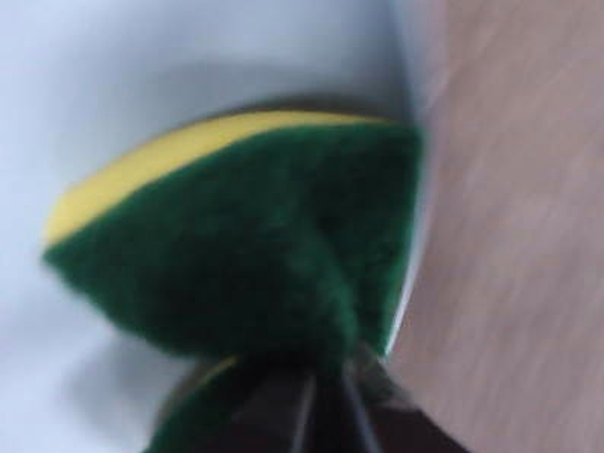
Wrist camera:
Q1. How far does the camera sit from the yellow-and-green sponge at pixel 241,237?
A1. Around 14.5 centimetres.

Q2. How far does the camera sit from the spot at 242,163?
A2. Around 15.4 centimetres.

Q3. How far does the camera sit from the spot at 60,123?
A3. Around 22.4 centimetres.

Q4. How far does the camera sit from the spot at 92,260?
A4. Around 19.6 centimetres.

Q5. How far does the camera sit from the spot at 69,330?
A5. Around 22.1 centimetres.

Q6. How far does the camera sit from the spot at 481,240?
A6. Around 27.3 centimetres.

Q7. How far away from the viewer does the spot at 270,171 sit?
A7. Around 15.0 centimetres.

